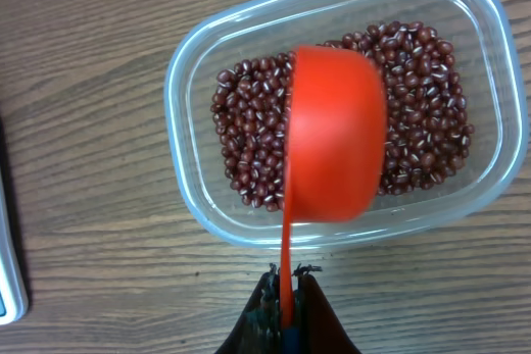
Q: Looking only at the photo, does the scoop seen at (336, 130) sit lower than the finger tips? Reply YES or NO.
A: NO.
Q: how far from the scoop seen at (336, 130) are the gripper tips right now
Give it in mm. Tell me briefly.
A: My estimate: 47 mm.
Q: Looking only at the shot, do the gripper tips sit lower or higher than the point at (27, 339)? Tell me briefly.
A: In the shot, the gripper tips appear higher than the point at (27, 339).
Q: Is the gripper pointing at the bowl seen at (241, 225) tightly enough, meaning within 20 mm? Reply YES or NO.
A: NO
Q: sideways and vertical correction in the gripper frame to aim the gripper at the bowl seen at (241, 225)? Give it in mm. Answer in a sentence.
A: You'd move 27 mm to the left and 21 mm down.
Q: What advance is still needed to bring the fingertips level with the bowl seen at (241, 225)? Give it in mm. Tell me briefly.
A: About 64 mm along the axis.
